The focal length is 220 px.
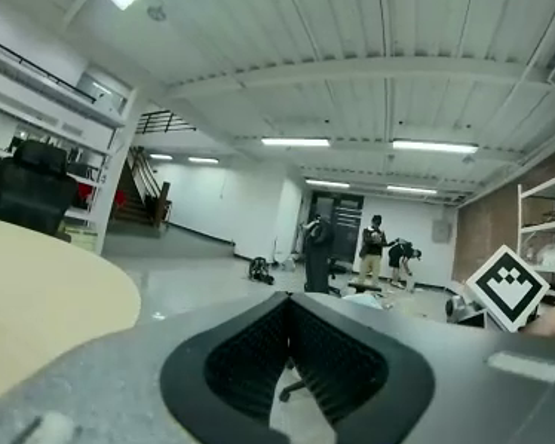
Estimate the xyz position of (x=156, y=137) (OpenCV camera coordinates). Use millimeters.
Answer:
(-3563, -2368, 5776)

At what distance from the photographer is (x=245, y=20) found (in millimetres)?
1625

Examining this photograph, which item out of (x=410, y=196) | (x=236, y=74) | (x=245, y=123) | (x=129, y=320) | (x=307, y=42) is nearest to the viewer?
(x=129, y=320)

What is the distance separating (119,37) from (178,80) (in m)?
1.090

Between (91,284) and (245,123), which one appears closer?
(91,284)

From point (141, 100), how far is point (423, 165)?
5.475 m

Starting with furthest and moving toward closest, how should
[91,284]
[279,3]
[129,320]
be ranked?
[279,3]
[91,284]
[129,320]

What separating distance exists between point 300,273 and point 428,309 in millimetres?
2742

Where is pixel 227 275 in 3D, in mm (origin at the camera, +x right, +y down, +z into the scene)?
(-861, 943, 3896)

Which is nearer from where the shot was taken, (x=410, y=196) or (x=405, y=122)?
(x=405, y=122)

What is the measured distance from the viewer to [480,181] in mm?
4133

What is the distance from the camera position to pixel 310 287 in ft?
4.165

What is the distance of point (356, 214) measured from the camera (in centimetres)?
566.2

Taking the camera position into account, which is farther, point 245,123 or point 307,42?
point 245,123

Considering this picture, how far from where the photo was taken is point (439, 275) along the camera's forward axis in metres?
5.085

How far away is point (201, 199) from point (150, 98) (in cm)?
314.6

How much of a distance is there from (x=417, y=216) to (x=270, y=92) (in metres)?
4.836

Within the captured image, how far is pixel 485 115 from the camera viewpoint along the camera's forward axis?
202.8 centimetres

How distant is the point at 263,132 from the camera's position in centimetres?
427.6

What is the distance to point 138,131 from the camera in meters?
6.114

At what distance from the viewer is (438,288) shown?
199.05 inches

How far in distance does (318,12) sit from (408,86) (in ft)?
4.532

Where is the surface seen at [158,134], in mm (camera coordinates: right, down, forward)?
(-3505, -2444, 5739)
